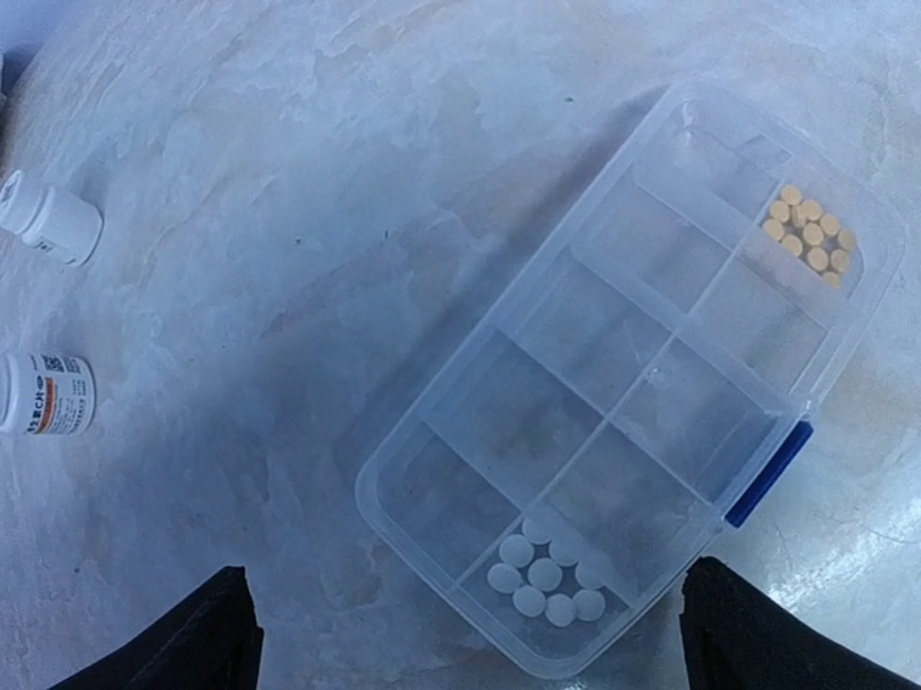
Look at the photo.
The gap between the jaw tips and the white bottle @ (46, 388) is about 17 cm.
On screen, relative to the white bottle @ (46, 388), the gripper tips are lower.
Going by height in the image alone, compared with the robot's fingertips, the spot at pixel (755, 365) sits higher.
